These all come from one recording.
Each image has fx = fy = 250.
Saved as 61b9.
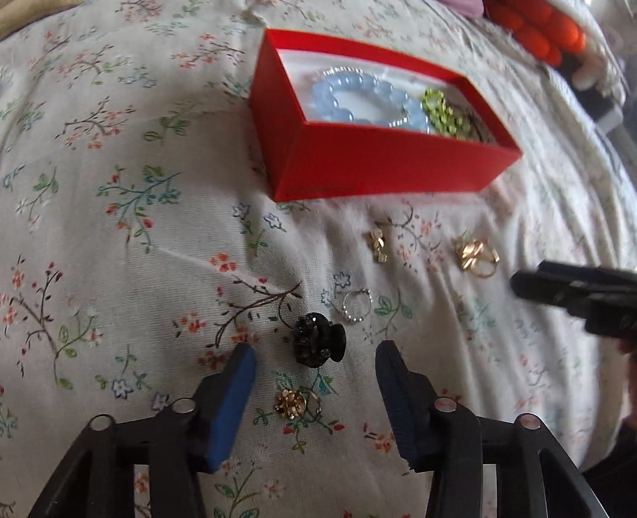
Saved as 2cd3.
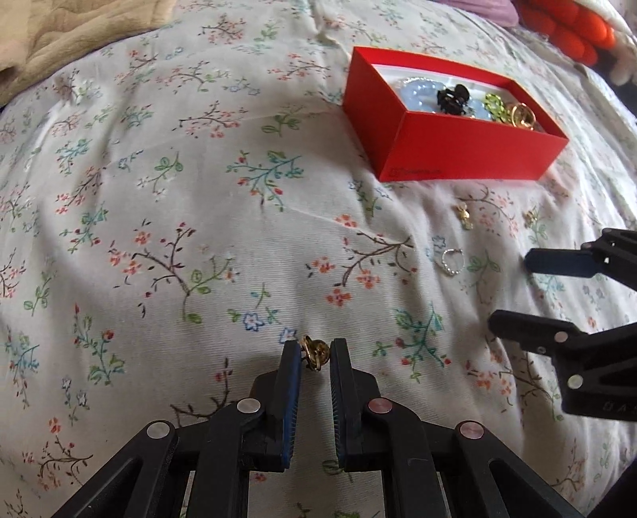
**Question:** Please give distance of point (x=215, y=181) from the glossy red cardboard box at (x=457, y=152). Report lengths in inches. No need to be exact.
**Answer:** 6 inches

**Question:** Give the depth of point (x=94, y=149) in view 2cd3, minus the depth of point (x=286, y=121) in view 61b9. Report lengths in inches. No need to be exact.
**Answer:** 3 inches

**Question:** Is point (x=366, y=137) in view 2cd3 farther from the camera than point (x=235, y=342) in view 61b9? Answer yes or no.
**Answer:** yes

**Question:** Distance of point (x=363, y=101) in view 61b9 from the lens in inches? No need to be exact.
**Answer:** 6 inches

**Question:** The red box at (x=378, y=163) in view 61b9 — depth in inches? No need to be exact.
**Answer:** 6 inches

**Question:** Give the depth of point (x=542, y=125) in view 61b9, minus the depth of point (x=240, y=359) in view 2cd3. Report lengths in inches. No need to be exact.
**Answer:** 8 inches

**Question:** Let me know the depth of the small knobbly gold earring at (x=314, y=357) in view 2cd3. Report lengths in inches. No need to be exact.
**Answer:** 5 inches

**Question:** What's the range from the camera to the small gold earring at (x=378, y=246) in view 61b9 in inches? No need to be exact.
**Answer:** 6 inches

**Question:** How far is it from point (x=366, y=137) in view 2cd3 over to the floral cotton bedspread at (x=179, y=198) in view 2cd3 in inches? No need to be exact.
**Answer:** 5 inches

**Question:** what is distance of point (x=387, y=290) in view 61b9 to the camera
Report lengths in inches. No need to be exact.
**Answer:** 6 inches

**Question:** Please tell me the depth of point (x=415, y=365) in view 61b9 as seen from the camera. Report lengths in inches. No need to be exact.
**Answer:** 6 inches

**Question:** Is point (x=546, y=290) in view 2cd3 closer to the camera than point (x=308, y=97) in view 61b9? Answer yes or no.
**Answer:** no

